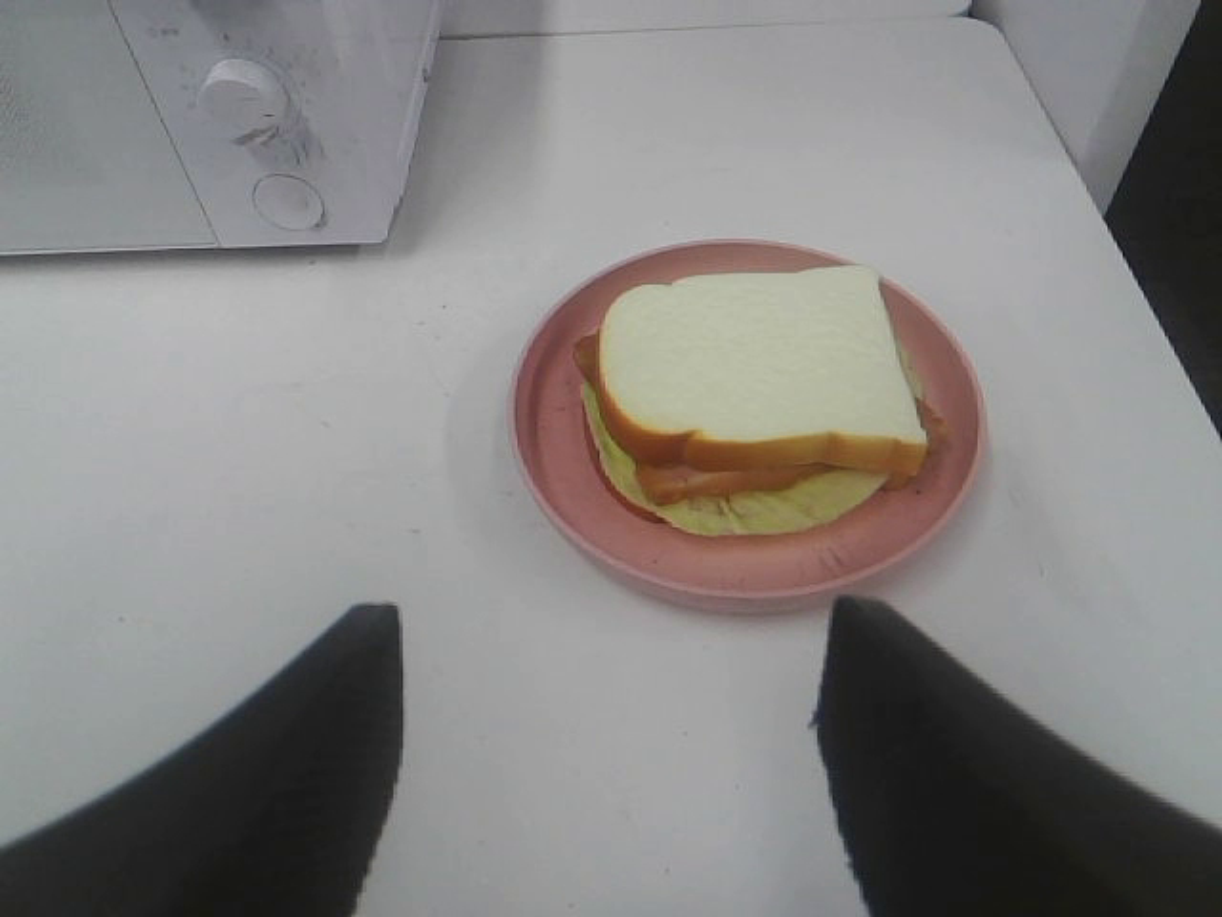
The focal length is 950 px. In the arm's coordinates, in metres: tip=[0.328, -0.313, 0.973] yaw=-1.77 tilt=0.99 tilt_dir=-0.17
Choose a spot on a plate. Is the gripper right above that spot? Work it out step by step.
Plate: at (556, 461)
Spot straight below the gripper: below the image
Error right in the image: about -0.027 m
Error up in the image: about 0.195 m
Image right, in the arm's axes = (cos(yaw), sin(yaw)) = (cos(-1.77), sin(-1.77)) = (-0.198, -0.980)
Image up, in the arm's axes = (-sin(yaw), cos(yaw)) = (0.980, -0.198)
Move = error right * image right + error up * image up = -0.027 * (-0.198, -0.980) + 0.195 * (0.980, -0.198) = (0.196, -0.012) m
Goal = tip + move = (0.328, -0.313) + (0.196, -0.012) = (0.524, -0.325) m
Length of the move = sqrt(0.196^2 + (-0.012)^2) = 0.196 m
Lined up (within 0.02 m)? 0.196 >= 0.02, so no
